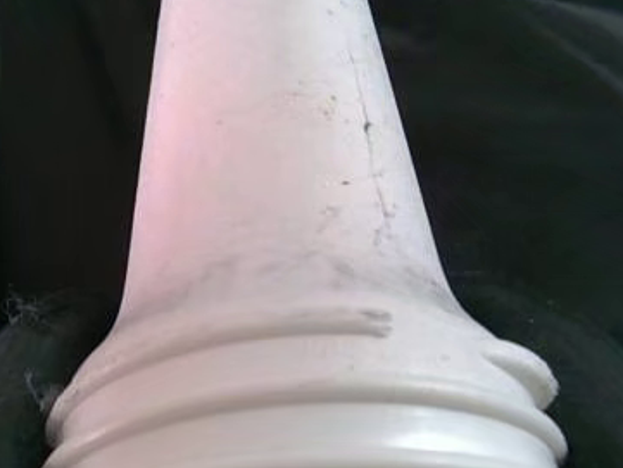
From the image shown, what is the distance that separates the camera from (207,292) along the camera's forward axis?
65 mm

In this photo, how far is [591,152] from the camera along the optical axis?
0.163 meters

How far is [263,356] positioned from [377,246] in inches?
0.72

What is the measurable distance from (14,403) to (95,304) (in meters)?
0.016

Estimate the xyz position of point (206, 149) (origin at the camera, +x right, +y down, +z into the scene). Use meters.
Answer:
(-0.012, -0.009, 0.078)

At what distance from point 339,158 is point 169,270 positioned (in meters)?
0.022

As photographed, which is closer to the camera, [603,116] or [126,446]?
[126,446]

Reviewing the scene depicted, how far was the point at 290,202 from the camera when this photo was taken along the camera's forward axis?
71 mm

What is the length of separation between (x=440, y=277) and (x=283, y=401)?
0.025m

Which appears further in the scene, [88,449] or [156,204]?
[156,204]

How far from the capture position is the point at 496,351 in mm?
64

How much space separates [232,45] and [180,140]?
16mm

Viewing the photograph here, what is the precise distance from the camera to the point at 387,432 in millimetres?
56

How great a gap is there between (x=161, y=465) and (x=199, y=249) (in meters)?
0.023

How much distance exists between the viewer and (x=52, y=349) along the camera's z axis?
6.8 centimetres

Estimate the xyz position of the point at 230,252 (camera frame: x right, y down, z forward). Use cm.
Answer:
(-0.8, 0.2, 6.8)

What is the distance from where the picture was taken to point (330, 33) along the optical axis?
91 mm

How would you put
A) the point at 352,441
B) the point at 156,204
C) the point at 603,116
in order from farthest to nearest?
the point at 603,116 → the point at 156,204 → the point at 352,441

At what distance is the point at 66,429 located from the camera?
5.9 cm

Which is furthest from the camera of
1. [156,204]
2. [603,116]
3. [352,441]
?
[603,116]

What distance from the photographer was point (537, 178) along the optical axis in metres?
0.155

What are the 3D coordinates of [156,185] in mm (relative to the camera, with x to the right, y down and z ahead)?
(-18, -6, 79)
